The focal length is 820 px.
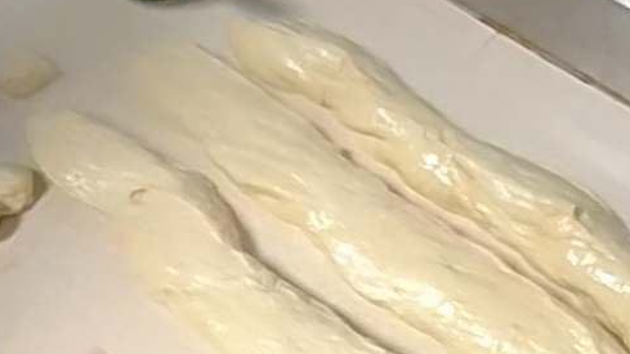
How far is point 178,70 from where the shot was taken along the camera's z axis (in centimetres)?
80.9

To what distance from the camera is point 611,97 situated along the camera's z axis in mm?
836

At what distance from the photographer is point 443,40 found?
2.954ft

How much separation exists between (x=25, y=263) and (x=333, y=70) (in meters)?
0.34

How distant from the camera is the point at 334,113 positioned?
32.02 inches

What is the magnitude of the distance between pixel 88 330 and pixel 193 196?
14.3cm

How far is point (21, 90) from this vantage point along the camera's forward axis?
0.84m

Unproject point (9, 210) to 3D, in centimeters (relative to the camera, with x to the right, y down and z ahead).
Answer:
(-27.3, 3.2, 74.8)

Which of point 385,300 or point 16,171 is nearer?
point 385,300

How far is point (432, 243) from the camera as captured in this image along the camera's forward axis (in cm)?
68.8

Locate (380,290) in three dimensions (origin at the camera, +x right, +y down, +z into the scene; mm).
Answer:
(55, 95, 676)

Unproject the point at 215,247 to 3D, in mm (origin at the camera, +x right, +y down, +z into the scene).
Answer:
(-82, 60, 683)

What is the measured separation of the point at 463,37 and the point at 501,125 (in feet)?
0.38

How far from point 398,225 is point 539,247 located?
0.403ft

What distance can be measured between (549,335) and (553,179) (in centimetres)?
17.0

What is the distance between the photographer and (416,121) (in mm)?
753

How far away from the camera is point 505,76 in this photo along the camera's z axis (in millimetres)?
865

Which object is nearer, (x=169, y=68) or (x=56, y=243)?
(x=56, y=243)

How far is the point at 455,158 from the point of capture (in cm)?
72.8

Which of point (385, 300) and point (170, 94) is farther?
point (170, 94)

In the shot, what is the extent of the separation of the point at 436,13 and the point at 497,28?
7.1 centimetres
